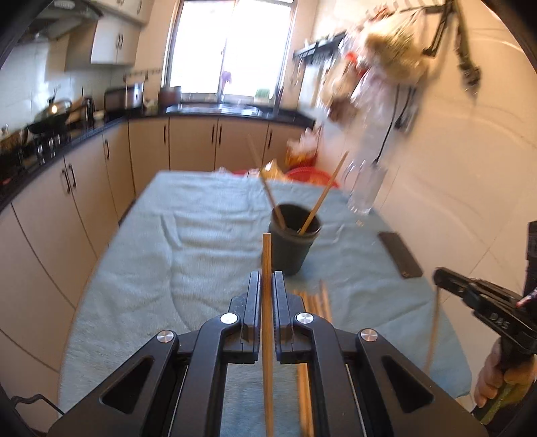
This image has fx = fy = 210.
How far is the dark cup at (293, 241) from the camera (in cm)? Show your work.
Real size ≈ 6.8 cm
Opposite edges: (269, 230), (309, 248)
Apparent size = √((309 - 269)² + (248 - 230)²) = 44 px
Depth = focal length · real size / apparent size = 210 · 6.8 / 44 = 32.5 cm
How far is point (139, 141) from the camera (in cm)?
127.3
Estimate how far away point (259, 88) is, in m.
1.674
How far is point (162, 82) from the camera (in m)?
1.438
